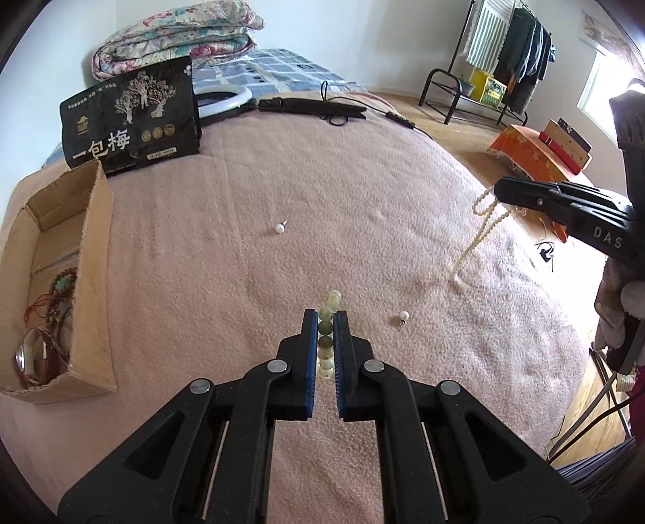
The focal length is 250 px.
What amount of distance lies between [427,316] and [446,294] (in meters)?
0.037

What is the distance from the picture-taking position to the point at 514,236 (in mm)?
309

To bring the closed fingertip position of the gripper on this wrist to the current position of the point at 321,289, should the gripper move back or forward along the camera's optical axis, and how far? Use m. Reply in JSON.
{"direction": "forward", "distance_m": 0.083}

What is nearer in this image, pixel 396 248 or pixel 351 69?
pixel 396 248

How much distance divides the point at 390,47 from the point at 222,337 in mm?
2078

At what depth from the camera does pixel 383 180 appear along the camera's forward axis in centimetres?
32.1

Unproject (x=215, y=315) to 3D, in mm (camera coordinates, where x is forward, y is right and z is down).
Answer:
(184, -87, 49)

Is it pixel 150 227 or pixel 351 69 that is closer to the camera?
pixel 150 227

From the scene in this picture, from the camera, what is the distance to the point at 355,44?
49.90 inches

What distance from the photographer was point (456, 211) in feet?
1.029

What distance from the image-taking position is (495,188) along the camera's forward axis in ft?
0.483

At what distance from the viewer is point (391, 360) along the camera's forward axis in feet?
0.602

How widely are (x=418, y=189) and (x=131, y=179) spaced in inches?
16.30

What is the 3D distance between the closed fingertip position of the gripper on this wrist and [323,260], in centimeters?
10.4

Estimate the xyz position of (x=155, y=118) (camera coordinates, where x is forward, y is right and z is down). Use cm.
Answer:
(24.8, -23.2, -18.8)

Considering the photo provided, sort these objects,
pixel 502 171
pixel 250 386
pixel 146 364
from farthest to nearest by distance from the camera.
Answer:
pixel 502 171 > pixel 146 364 > pixel 250 386

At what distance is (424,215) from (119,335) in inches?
14.04

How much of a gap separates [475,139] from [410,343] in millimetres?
1902

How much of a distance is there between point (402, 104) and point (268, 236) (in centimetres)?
186.3

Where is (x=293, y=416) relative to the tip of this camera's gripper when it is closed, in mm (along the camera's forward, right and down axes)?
(-63, -9, 18)

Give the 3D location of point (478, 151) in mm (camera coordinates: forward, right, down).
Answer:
(1322, 1037, -686)

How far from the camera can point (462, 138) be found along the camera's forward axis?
1392 mm

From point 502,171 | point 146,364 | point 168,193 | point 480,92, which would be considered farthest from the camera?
point 480,92

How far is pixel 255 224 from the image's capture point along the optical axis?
0.246 metres

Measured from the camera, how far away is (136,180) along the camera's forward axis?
26.5 centimetres

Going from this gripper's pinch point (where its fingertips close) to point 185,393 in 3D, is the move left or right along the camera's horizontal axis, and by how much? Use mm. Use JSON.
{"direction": "left", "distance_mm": 44}

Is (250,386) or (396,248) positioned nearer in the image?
(250,386)
